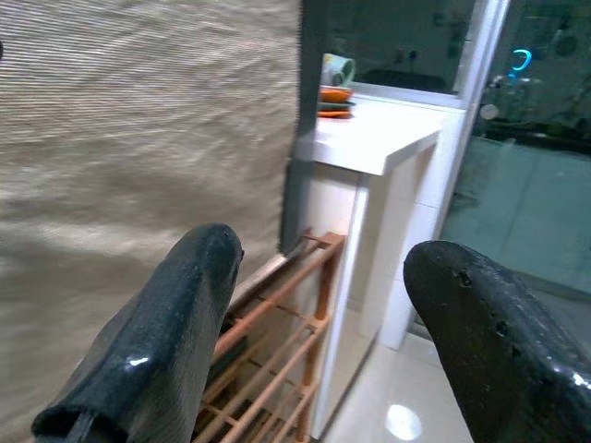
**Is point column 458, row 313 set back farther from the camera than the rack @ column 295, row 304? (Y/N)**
N.

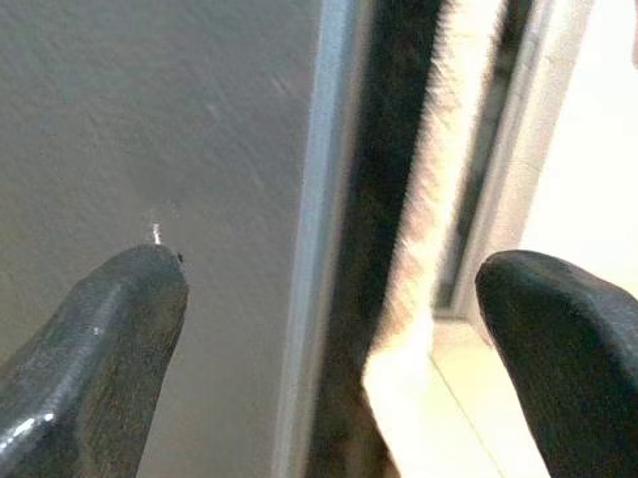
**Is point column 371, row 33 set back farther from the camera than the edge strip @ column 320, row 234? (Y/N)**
N.

